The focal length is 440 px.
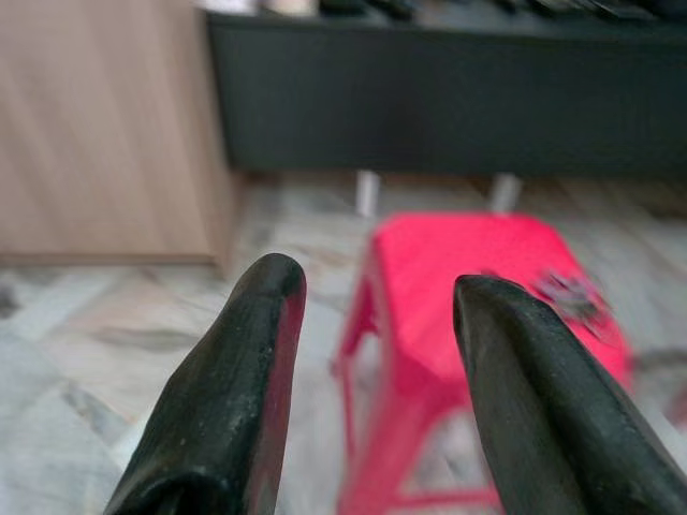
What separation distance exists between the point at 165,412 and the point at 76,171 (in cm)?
96.2

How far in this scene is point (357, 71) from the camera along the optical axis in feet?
2.976

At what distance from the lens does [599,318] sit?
0.512 m

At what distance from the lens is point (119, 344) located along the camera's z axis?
3.091 ft

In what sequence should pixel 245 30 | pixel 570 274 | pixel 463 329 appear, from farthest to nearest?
pixel 245 30
pixel 570 274
pixel 463 329

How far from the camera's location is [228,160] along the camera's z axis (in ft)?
3.407

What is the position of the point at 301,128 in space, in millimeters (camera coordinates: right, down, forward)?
(-105, -291, 989)

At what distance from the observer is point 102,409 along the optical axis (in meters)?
0.849

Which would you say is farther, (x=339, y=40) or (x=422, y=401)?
(x=339, y=40)

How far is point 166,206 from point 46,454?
51.0 centimetres

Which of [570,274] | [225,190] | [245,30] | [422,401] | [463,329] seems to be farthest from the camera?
[225,190]

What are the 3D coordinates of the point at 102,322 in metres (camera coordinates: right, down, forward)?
(-0.549, 0.146, 0.977)

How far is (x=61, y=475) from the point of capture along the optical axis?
76.8 centimetres

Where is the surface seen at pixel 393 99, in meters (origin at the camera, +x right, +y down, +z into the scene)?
(0.100, -0.344, 0.953)

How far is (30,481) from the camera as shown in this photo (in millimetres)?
760

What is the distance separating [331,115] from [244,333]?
0.962 metres

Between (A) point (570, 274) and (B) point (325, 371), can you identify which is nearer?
(A) point (570, 274)

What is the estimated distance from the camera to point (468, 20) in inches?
35.15

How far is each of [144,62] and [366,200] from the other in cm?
69.5

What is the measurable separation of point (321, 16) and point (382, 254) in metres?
0.551

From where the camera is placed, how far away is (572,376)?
62 millimetres

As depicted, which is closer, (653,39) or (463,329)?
(463,329)

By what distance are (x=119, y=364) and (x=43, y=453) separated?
19.4cm
